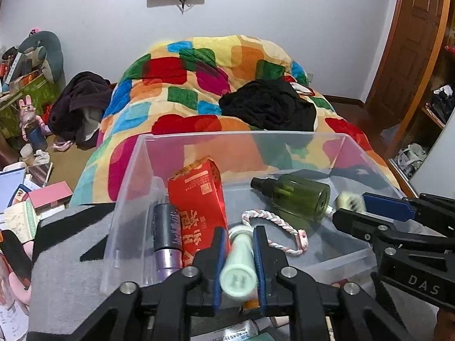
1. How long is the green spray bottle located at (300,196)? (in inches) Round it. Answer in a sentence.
A ruler laid along the green spray bottle located at (300,196) would read about 4 in.
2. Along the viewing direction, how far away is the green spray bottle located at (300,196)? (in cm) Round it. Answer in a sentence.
From the viewpoint of this photo, the green spray bottle located at (300,196) is 20 cm away.
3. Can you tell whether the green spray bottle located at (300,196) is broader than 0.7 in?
Yes
